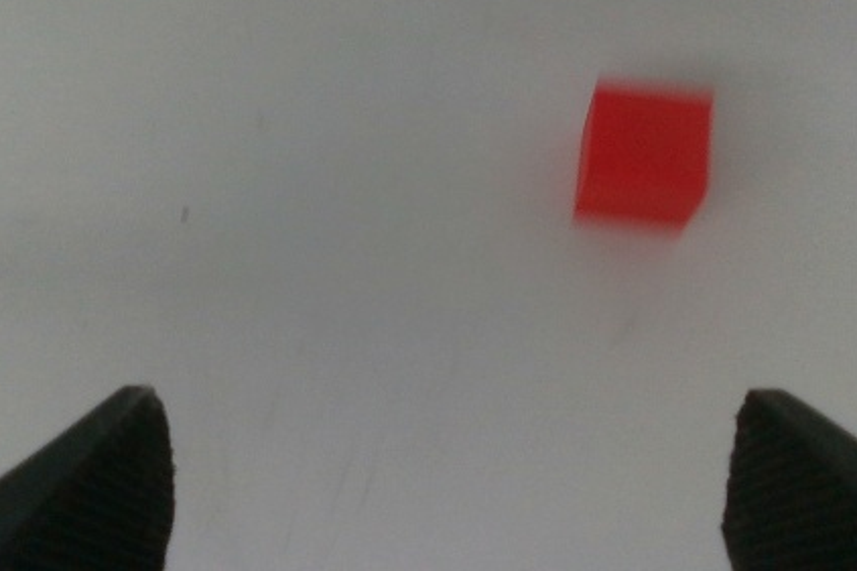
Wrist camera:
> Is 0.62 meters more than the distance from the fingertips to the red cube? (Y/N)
Y.
